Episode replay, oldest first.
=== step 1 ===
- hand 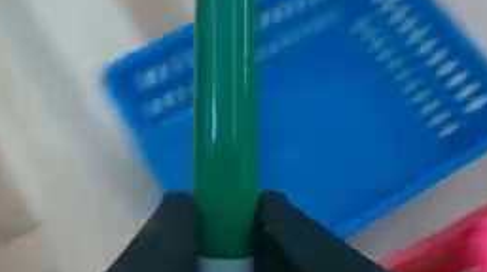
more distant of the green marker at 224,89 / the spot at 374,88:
the spot at 374,88
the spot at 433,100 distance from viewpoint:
31.6 centimeters
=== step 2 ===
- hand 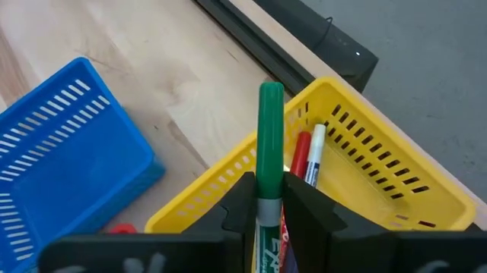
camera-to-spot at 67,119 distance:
21.9 centimeters
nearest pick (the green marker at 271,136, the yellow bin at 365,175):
the green marker
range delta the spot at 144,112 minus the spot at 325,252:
17.5 centimeters
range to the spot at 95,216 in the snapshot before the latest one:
29.5 centimeters
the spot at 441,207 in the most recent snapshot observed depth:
13.8 centimeters
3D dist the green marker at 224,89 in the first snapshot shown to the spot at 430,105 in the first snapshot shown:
23.7 centimeters
